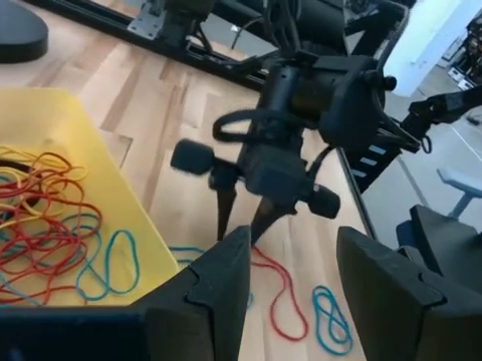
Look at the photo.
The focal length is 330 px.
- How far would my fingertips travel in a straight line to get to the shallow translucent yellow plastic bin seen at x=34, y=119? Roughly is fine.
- 0.37 metres
